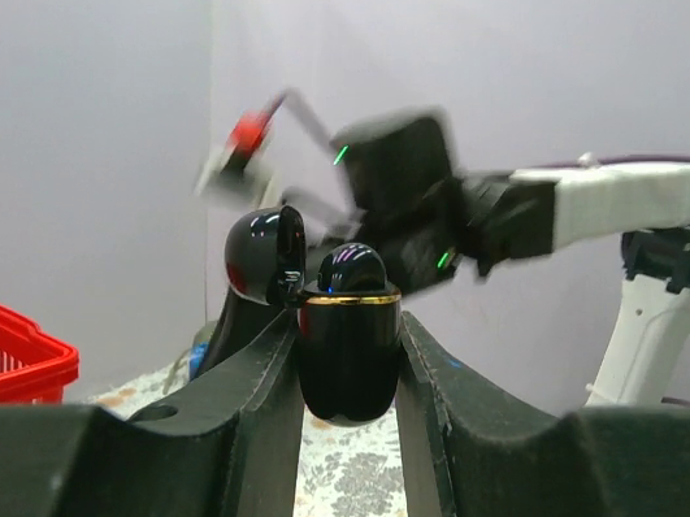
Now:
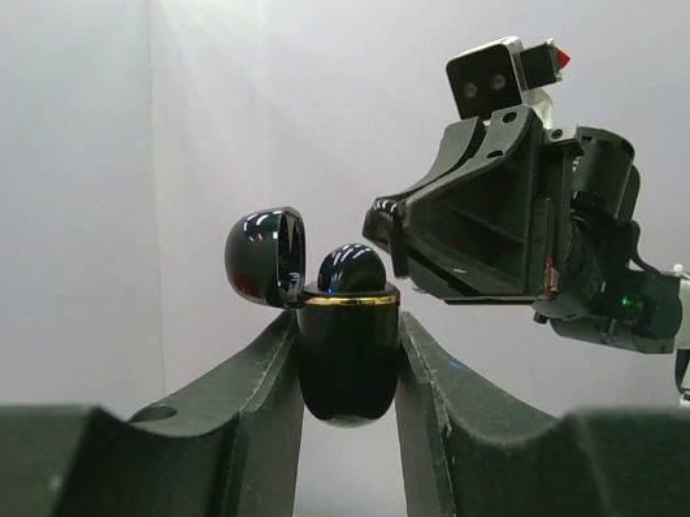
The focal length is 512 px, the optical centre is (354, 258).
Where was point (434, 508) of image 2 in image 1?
on the gripper
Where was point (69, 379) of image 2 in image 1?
[124, 237]
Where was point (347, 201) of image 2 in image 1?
[388, 100]
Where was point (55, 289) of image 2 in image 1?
[116, 154]
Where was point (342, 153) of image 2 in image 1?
[388, 52]
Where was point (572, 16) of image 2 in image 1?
out of view
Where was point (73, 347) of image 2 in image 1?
[129, 209]
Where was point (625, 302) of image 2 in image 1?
moved
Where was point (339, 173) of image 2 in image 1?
[384, 71]
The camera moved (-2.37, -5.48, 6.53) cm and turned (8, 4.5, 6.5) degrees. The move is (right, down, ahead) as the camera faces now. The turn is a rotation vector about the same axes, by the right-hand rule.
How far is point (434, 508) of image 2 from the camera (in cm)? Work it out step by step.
Match in image 1: it moves with the camera, so can't triangulate
Depth ≈ 6.5 cm
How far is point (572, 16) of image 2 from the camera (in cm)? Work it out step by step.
Match in image 1: out of view, so can't triangulate
Depth ≈ 68.4 cm
